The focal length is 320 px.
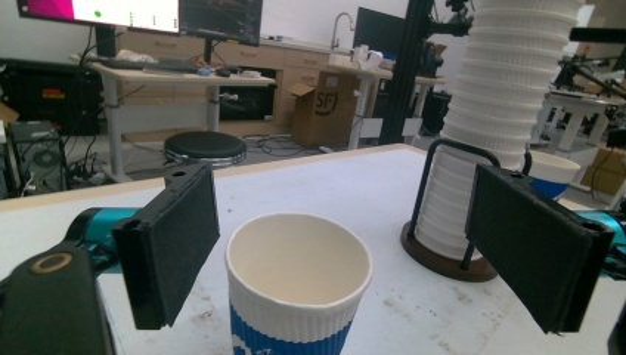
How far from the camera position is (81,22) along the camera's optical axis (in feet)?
4.481

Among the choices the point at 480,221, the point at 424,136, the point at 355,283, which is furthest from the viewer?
the point at 424,136

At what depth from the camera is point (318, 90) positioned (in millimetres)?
2675

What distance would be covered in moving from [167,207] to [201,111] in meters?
2.111

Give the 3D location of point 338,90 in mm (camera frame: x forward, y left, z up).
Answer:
(2759, -220, 740)

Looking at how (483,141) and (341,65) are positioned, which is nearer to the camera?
(483,141)

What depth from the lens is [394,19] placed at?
3.084 meters

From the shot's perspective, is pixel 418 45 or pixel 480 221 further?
pixel 418 45

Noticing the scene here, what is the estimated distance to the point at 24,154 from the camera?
128.0 cm

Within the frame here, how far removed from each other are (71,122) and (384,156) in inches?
96.76

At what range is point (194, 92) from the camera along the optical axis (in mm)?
2159

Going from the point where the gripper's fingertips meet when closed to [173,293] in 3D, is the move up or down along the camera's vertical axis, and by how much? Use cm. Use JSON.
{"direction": "down", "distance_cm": 1.9}

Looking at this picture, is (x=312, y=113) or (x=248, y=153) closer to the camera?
(x=248, y=153)

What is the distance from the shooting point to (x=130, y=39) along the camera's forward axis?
211.8 centimetres

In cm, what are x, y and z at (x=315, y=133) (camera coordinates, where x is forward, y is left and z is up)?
(281.7, -1.7, 37.9)

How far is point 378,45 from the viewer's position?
3.081 metres

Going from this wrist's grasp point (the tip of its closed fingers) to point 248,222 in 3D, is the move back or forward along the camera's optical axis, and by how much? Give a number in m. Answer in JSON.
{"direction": "forward", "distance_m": 0.058}

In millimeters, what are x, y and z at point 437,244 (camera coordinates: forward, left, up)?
(328, -128, -69)

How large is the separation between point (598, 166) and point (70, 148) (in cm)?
429.9

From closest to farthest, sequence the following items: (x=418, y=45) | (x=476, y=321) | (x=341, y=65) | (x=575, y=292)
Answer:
(x=575, y=292)
(x=476, y=321)
(x=418, y=45)
(x=341, y=65)

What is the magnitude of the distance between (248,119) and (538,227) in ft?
9.617

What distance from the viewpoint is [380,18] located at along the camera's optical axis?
3.029 meters

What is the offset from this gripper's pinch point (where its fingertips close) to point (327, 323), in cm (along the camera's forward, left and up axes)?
(2.7, 0.4, -5.7)

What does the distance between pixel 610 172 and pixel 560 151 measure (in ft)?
3.064

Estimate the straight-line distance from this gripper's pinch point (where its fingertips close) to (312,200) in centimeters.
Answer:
32.3

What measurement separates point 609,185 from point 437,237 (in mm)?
3593

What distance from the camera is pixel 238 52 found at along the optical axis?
260.1cm
